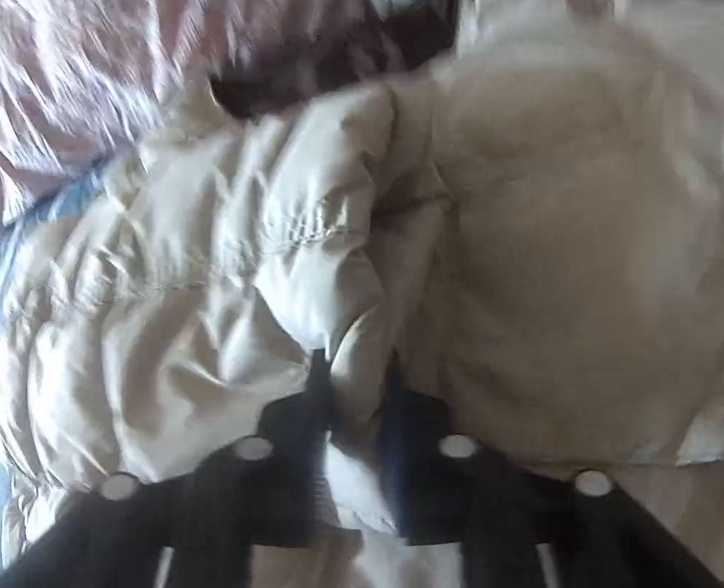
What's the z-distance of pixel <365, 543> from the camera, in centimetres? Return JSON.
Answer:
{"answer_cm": 12.7}
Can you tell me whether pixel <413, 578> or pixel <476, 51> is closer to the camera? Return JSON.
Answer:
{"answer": "pixel <413, 578>"}
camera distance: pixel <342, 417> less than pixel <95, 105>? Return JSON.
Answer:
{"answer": true}
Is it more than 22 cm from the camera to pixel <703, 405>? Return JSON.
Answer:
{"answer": false}
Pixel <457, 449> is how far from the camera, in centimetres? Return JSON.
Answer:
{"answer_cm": 8.2}
